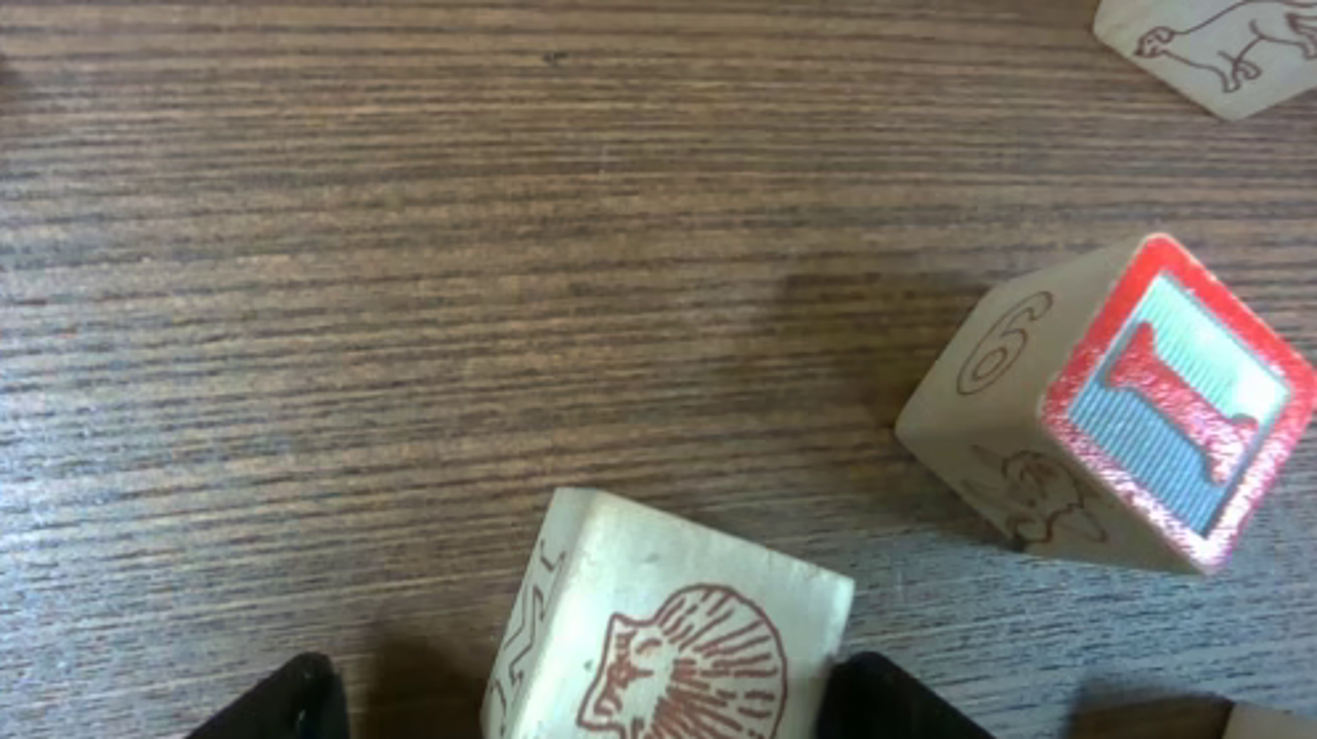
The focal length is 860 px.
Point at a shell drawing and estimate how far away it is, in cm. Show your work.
Location: (687, 695)
Edge pixels: (599, 662), (777, 721)
Apparent span = sqrt((777 - 599)^2 + (721 - 662)^2) = 188 px
Physical span ≈ 1.9 cm
Depth = focal length * physical span / apparent span = 860 * 1.9 / 188 = 8.7 cm
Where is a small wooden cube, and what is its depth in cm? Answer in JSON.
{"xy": [1260, 3], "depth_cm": 11.7}
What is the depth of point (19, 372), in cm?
10.3
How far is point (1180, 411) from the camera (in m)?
0.098
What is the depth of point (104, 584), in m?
0.103
